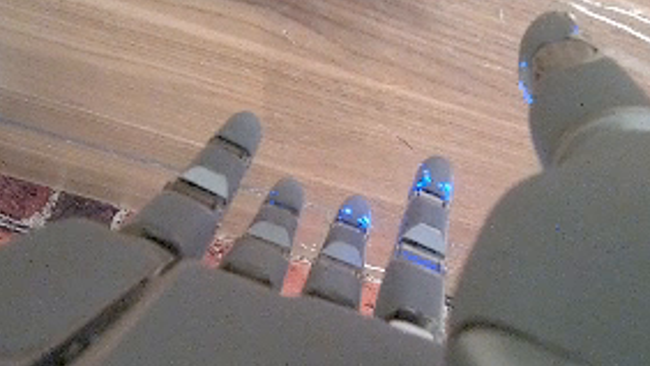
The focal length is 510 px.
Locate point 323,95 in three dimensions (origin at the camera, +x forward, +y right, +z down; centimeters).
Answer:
(31.4, 0.1, -5.0)

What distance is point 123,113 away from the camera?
1.423ft

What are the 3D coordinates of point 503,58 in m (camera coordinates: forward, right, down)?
(0.234, 0.085, -0.054)

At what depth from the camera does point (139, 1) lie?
27.8 centimetres

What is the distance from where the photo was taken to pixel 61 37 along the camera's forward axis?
13.45 inches

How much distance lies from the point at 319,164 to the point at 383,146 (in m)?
0.076

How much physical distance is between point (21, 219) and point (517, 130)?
71.2cm

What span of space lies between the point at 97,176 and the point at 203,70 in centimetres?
37.4

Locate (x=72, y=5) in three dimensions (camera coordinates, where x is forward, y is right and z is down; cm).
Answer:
(30.0, -13.9, -9.2)

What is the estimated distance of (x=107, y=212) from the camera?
0.771 meters

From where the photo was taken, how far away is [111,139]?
504mm

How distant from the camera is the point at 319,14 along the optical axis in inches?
9.64

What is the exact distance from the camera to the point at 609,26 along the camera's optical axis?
0.648ft

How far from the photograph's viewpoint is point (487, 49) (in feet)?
0.758

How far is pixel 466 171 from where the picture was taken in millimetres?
356

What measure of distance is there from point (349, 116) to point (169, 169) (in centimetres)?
27.2
